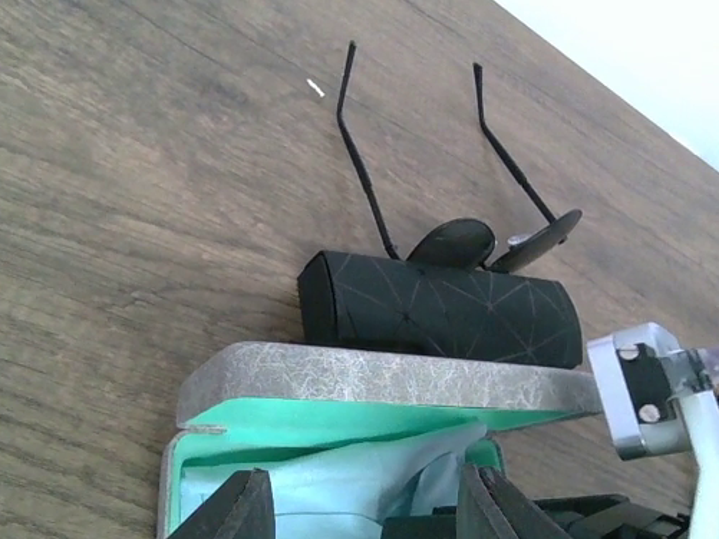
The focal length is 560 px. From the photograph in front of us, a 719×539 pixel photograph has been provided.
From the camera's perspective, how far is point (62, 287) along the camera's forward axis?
22.1 cm

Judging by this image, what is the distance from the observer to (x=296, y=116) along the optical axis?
0.329 m

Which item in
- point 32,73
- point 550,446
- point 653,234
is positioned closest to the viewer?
point 32,73

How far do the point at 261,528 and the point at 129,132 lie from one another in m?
0.230

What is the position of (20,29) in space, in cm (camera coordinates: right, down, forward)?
(-15.6, -11.0, 26.2)

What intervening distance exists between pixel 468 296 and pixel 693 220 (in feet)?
1.255

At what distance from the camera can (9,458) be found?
0.187 m

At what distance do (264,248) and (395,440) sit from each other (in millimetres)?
111

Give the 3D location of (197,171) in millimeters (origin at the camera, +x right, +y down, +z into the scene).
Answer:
(-79, -48, 278)

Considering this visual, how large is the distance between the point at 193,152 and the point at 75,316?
10.2 centimetres

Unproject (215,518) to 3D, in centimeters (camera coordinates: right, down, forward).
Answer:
(-1.9, 3.2, 7.1)

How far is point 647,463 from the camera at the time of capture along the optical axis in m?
0.354

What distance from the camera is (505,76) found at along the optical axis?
47.7 centimetres

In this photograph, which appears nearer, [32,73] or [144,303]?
[144,303]

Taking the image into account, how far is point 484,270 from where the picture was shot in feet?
1.110

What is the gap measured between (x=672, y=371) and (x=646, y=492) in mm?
225

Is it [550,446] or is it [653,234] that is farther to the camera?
[653,234]

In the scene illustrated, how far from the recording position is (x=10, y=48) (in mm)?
255

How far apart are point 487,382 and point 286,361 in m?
0.073

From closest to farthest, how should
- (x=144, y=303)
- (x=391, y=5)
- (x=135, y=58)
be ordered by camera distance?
(x=144, y=303) → (x=135, y=58) → (x=391, y=5)

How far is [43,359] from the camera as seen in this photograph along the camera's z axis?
0.206 meters

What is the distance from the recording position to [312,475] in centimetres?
22.1

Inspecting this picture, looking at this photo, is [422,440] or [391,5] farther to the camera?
[391,5]
